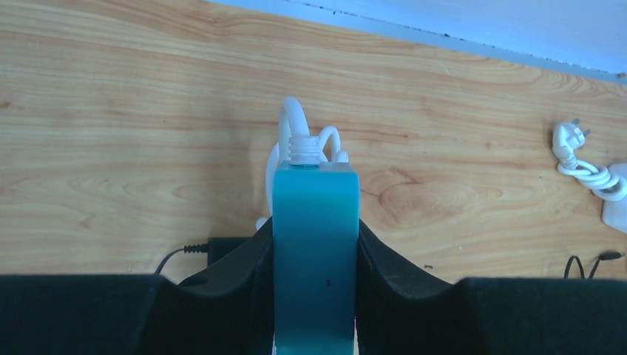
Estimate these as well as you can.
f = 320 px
Between the surface at [428, 102] and the surface at [253, 120], what's closest to the camera?

the surface at [253, 120]

Please tell me the depth of the surface at [411, 291] as seen from the camera.

~65mm

How far away does the surface at [488, 150] sit from the point where this was shot?

~334mm

